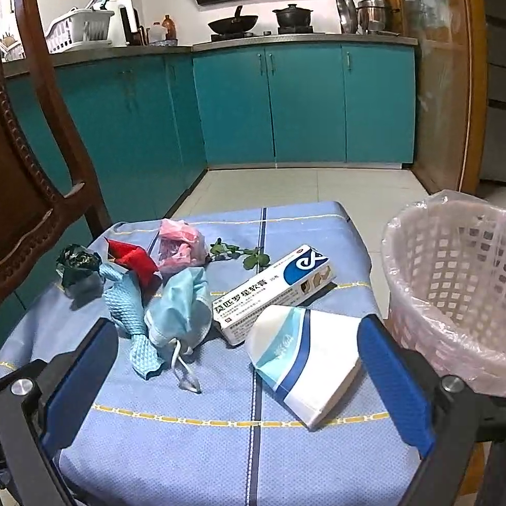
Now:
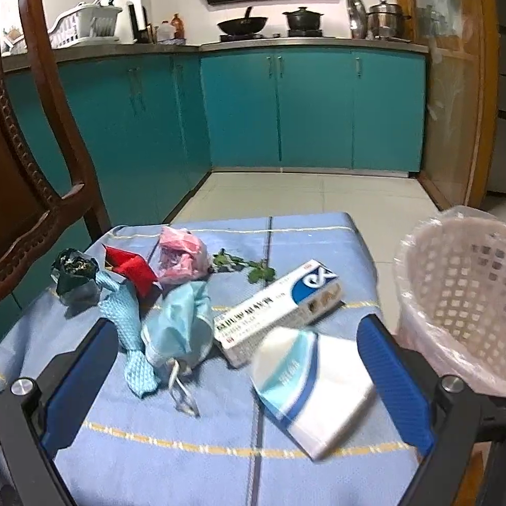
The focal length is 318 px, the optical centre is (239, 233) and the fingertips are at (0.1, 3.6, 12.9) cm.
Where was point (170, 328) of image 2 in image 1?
[172, 309]
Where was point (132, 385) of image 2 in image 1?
[136, 367]
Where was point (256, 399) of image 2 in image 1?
[254, 374]
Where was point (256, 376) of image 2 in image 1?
[253, 351]
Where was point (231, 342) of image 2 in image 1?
[229, 321]
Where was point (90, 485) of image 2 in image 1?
[99, 464]
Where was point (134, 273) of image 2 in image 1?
[136, 263]
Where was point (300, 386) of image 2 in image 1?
[294, 359]
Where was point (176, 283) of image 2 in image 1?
[176, 271]
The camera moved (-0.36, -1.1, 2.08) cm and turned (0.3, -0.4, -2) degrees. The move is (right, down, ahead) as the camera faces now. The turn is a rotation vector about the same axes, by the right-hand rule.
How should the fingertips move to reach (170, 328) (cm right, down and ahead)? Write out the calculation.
In image 1: (172, 309)
Lens distortion: too large to triangulate
Depth by eye: about 24.0 cm
Right of the camera: about -5.5 cm
Down from the camera: about 7.6 cm
From the fingertips = (right, down, depth) - fingertips = (-5.5, 7.6, 24.0) - (0.1, 3.6, 12.9) = (-5.6, 4.0, 11.1) cm
Is that point where the fingertips would close? no
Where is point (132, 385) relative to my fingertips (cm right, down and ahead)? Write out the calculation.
In image 1: (136, 367)
Lens distortion: too large to triangulate
Depth by eye: about 24.4 cm
Right of the camera: about -9.5 cm
Down from the camera: about 13.3 cm
From the fingertips = (right, down, depth) - fingertips = (-9.5, 13.3, 24.4) - (0.1, 3.6, 12.9) = (-9.6, 9.7, 11.5) cm
Is that point where the fingertips would close? no
